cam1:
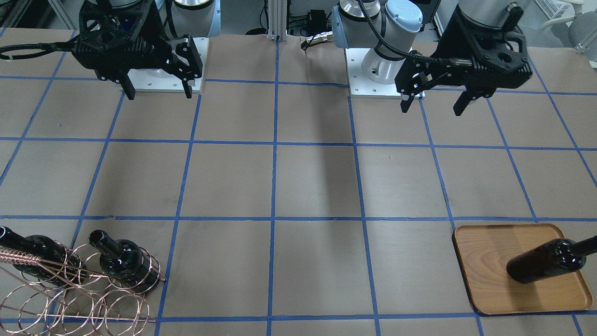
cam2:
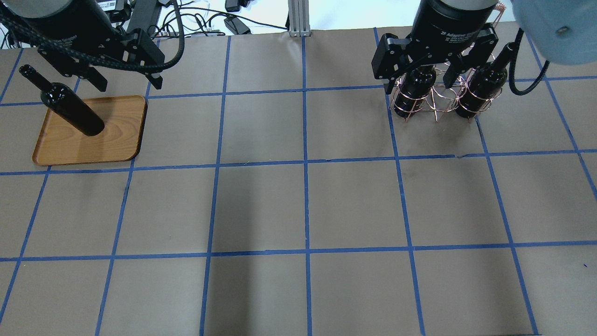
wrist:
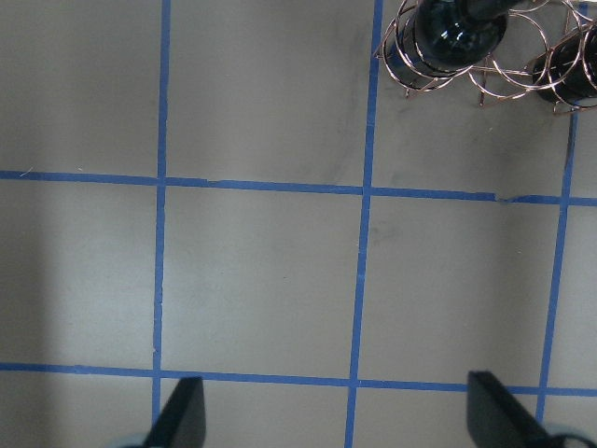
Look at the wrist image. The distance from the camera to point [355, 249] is 52cm.
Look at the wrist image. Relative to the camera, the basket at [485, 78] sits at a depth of 50cm.
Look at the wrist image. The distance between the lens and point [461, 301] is 53cm.
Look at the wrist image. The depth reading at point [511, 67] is 50cm.
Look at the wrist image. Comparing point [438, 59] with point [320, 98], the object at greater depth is point [320, 98].
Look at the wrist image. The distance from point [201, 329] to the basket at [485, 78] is 45cm.
